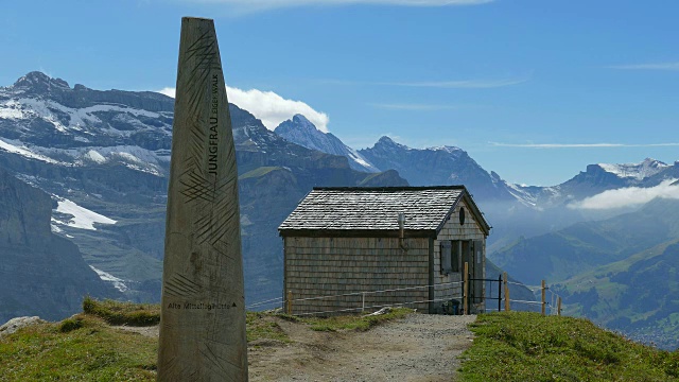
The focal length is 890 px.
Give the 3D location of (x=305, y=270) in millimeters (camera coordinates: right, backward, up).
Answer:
(-1459, -37656, -3345)

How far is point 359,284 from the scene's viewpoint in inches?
1447

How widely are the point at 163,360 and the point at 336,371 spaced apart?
7.47 m

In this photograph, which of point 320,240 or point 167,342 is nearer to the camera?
point 167,342

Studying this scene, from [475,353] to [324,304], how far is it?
16.7 m

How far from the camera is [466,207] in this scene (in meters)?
40.6

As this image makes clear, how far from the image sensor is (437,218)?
3694 cm

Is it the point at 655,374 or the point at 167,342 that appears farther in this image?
the point at 655,374

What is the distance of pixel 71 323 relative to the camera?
24.4m

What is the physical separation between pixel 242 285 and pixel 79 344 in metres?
9.69

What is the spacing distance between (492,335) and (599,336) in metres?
3.31

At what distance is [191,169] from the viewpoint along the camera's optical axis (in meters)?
12.3

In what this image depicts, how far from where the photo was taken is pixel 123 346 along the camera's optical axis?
20.6 meters

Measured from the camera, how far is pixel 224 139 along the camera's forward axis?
12586 millimetres

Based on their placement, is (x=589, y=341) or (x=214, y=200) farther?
(x=589, y=341)

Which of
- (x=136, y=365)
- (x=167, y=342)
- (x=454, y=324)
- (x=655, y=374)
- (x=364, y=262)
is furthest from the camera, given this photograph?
(x=364, y=262)

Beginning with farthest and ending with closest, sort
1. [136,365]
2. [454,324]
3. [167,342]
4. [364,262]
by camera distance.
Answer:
[364,262] > [454,324] > [136,365] > [167,342]

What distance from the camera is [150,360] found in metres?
19.0

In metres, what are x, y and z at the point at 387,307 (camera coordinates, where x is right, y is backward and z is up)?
(1.88, -34.69, -4.53)

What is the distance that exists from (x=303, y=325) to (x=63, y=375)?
9.13 meters

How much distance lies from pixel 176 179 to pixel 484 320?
1725cm

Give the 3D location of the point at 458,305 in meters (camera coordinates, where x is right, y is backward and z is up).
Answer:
(5.16, -38.44, -4.93)

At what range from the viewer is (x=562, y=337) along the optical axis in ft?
77.2
